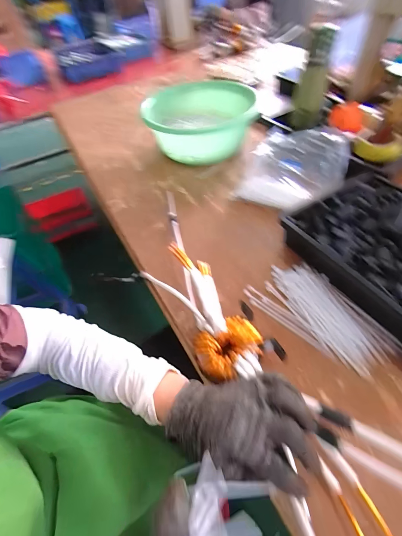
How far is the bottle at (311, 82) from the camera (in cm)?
66.1
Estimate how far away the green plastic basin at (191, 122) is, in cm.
78.3
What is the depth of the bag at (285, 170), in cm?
62.3
